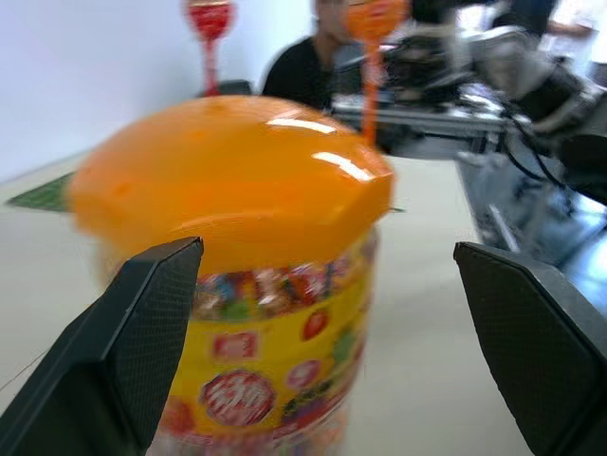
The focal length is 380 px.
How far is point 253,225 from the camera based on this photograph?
118 mm

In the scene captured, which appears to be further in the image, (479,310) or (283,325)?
(283,325)

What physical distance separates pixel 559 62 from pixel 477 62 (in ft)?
0.260

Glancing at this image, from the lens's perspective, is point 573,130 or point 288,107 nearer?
point 288,107

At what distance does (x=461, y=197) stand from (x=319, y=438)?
541 mm

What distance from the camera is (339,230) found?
0.129 m

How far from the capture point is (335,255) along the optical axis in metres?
0.134

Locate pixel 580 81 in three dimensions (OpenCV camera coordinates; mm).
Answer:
(264, -141, 351)

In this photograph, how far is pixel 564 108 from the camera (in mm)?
356

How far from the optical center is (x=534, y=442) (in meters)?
0.068

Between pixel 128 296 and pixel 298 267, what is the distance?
0.245ft

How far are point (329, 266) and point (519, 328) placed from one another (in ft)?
0.249

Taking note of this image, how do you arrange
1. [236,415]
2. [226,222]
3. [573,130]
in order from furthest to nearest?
[573,130] > [236,415] > [226,222]

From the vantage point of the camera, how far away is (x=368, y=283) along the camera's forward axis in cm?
16.6

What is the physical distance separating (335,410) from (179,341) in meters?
0.125

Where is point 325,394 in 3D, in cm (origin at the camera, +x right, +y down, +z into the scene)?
(1.0, 7.4, 16.8)

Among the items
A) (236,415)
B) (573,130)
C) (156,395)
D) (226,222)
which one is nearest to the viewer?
(156,395)

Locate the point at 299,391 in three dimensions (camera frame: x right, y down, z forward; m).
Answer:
(-0.002, 0.069, 0.159)

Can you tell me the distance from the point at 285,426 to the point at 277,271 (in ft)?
0.258

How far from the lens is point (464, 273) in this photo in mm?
99

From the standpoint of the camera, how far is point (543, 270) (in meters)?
0.073

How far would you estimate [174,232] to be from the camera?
0.119m
